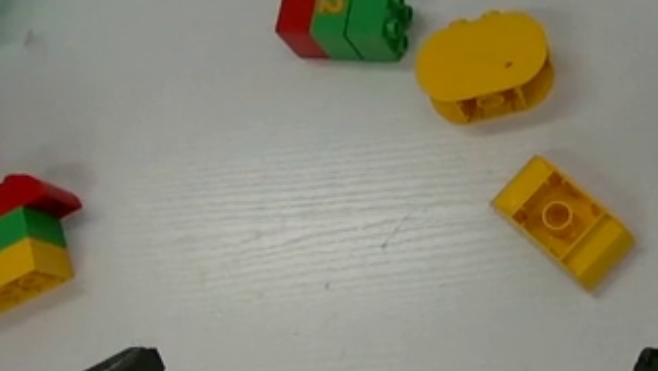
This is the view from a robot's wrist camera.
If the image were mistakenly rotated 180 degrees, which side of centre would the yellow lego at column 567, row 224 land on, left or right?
left
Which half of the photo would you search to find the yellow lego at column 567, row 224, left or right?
right
